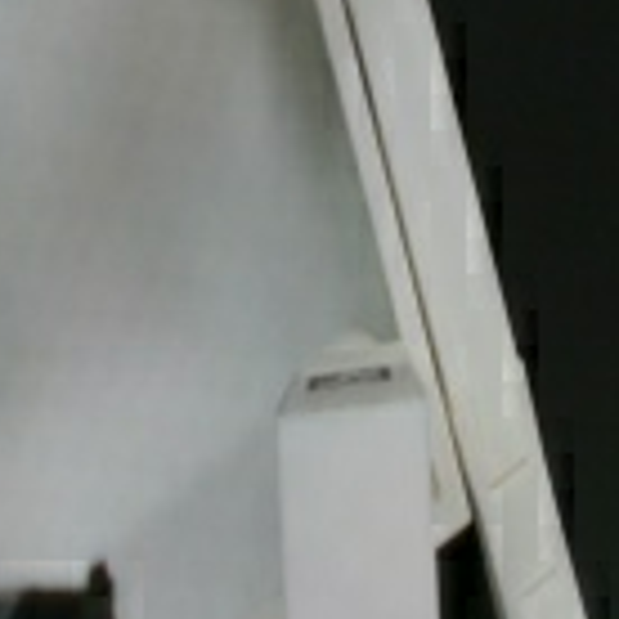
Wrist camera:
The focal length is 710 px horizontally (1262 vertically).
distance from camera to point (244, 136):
22cm
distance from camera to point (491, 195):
22cm
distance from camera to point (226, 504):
23cm
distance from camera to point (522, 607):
20cm
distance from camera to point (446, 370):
20cm
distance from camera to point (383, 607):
14cm
